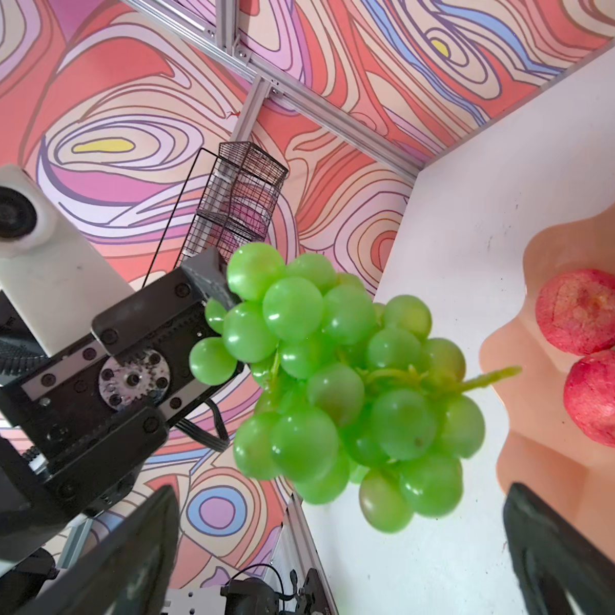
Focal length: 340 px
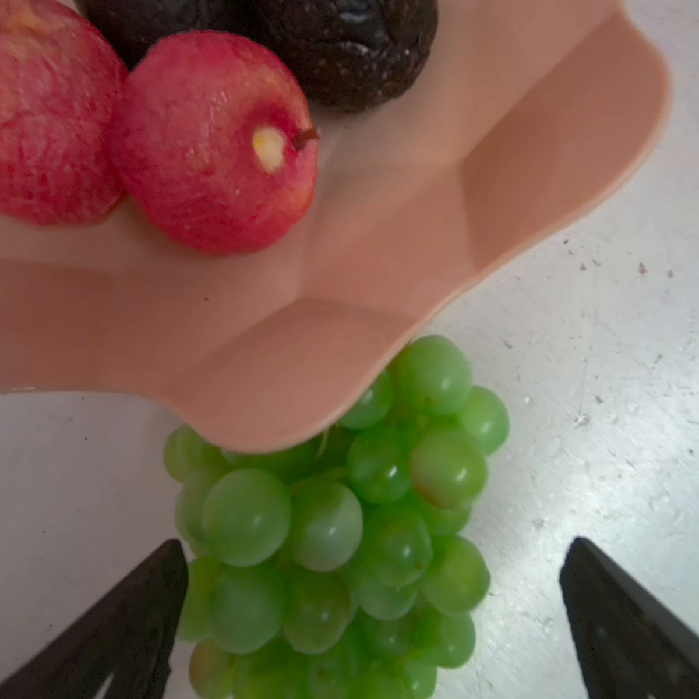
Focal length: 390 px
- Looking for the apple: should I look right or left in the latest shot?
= left
